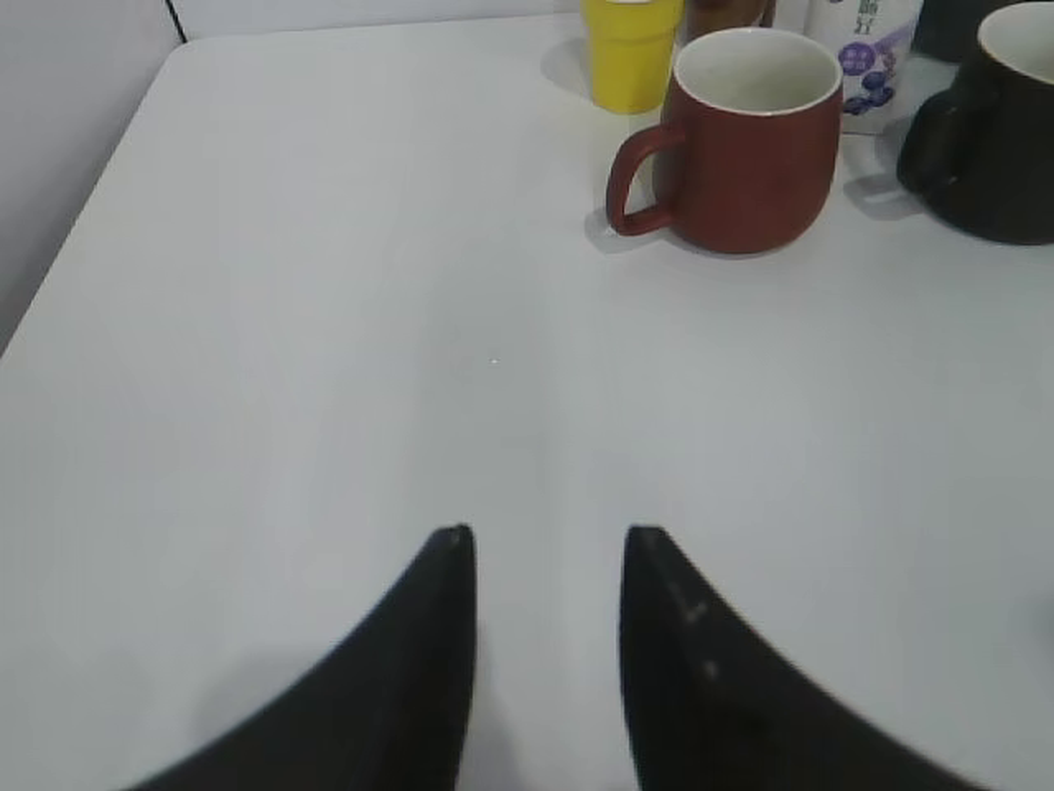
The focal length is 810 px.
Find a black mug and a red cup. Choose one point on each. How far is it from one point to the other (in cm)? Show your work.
Black mug: at (997, 134), depth: about 37.9 cm
Red cup: at (750, 139), depth: about 36.4 cm
Difference across the image: about 11.8 cm
Depth difference = 37.9 - 36.4 = 1.5 cm
Straight-line distance = sqrt(difference across the image^2 + depth difference^2) = sqrt(11.8^2 + 1.5^2) = 11.9 cm
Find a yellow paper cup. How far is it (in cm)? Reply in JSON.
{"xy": [629, 50], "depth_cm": 47.5}
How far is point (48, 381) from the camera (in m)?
0.381
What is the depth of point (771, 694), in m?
0.076
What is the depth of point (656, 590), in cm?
9.6
